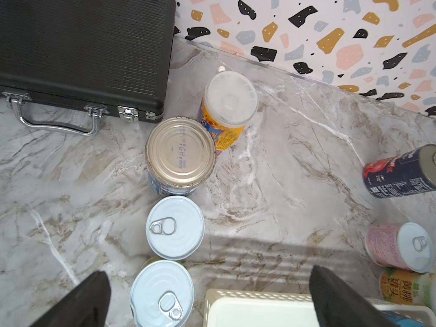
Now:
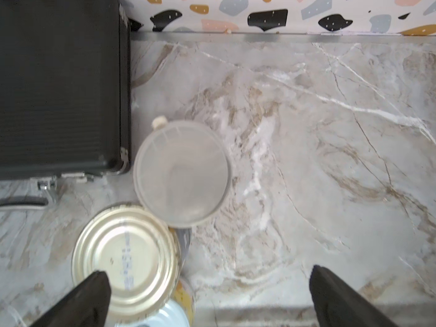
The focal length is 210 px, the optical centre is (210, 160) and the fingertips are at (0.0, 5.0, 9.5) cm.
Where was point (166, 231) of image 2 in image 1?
[210, 138]
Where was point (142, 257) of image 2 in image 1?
[192, 151]
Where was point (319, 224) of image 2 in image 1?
[286, 187]
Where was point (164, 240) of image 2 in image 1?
[208, 143]
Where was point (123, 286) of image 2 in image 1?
[178, 165]
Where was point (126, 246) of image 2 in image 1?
[183, 142]
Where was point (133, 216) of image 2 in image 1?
[190, 125]
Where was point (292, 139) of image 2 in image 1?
[273, 129]
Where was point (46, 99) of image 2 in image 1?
[117, 52]
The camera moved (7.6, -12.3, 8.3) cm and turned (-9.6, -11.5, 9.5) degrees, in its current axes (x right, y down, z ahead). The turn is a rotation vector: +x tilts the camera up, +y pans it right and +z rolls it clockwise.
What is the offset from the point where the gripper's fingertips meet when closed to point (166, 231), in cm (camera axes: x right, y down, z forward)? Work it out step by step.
Same point in image 1: (210, 138)
Lens distortion: small
Without the rotation = (210, 138) rotated by (9.6, 11.5, -9.5) degrees = (246, 97)
Disparity in y = 97 - 231 = -134 px
Pixels from centre = 97 - 160 = -63 px
Depth = (focal length × move down - pixels from centre × move ahead) / disparity = (210 × (-12.3) - (-63) × 8.3) / (-134) = (-2583 - (-522.9)) / (-134) = -2060.1 / (-134) = 15.4 cm
Right of the camera ≈ -3.2 cm
Down from the camera ≈ 4.8 cm
Offset = (right, down, depth) - fingertips = (-3.2, 4.8, 15.4) - (0.0, 5.0, 9.5) = (-3.2, -0.2, 5.9) cm
Would the fingertips close on that exact spot? no
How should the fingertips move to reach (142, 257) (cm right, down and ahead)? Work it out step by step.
Same point in image 1: (192, 151)
Lens distortion: small
Without the rotation = (192, 151) rotated by (9.6, 11.5, -9.5) degrees = (230, 115)
Disparity in y = 115 - 257 = -142 px
Pixels from centre = 115 - 160 = -45 px
Depth = (focal length × move down - pixels from centre × move ahead) / disparity = (210 × (-12.3) - (-45) × 8.3) / (-142) = (-2583 - (-373.5)) / (-142) = -2209.5 / (-142) = 15.6 cm
Right of the camera ≈ -5.0 cm
Down from the camera ≈ 6.7 cm
Offset = (right, down, depth) - fingertips = (-5.0, 6.7, 15.6) - (0.0, 5.0, 9.5) = (-5.0, 1.7, 6.1) cm
Would the fingertips close on that exact spot? no
